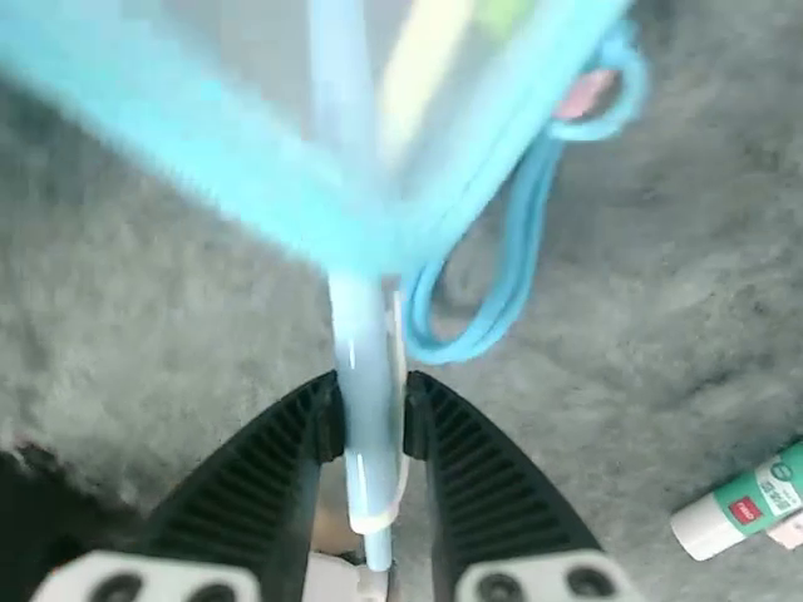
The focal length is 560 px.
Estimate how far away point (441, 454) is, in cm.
10.7
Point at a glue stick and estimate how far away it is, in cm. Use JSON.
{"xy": [759, 498], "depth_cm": 22.4}
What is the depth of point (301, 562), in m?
0.10
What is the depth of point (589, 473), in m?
0.23
